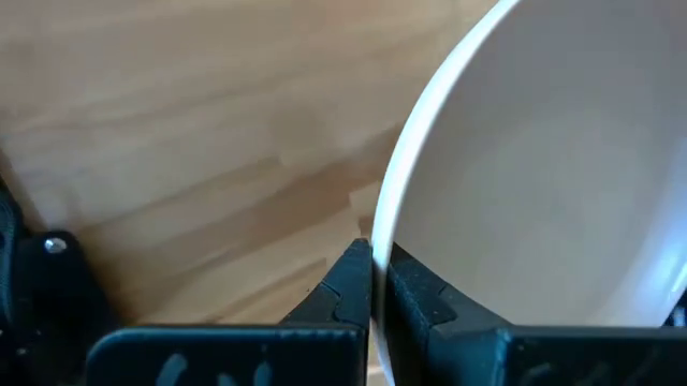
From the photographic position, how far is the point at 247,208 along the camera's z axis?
11.12 inches

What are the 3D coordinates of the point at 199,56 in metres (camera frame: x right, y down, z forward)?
(-0.110, -0.105, 0.259)

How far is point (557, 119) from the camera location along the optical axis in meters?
0.130

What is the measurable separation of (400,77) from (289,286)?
0.714 feet

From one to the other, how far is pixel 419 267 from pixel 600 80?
4.33 inches

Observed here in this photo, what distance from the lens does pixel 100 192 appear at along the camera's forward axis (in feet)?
0.792

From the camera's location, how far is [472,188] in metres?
0.122

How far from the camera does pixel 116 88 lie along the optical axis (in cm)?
24.0

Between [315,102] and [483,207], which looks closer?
[483,207]

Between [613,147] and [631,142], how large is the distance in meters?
0.010

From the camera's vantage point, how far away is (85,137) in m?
0.235

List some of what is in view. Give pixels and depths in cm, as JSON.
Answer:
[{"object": "held plate", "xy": [537, 161], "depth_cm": 13.3}]

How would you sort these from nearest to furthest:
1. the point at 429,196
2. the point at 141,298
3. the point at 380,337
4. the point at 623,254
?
the point at 380,337, the point at 429,196, the point at 623,254, the point at 141,298

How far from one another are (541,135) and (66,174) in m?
0.282

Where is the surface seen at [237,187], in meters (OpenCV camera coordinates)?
(-0.087, -0.007, 0.278)

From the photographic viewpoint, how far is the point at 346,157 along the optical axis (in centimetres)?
31.4

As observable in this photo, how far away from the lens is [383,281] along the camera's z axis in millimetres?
88

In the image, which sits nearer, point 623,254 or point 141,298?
point 623,254
